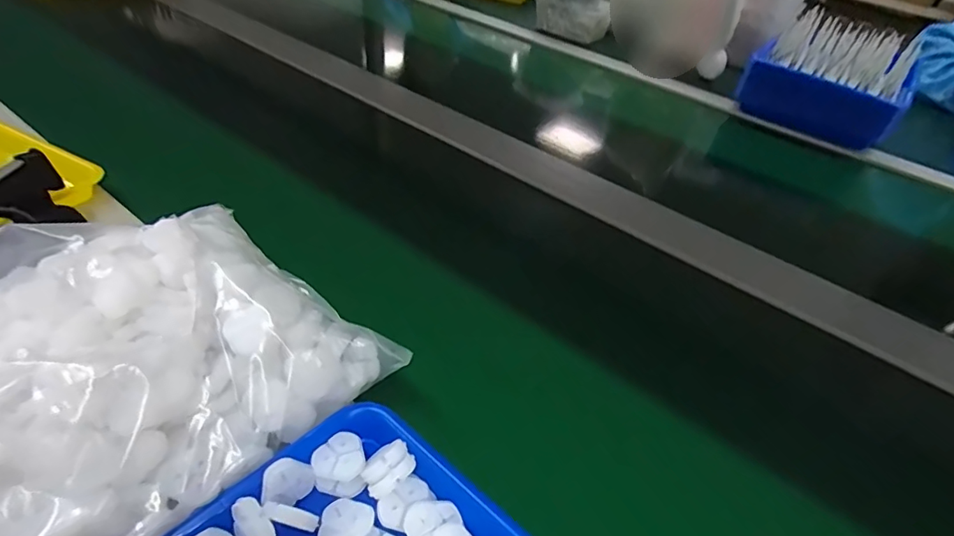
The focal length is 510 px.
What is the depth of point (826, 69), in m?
0.803
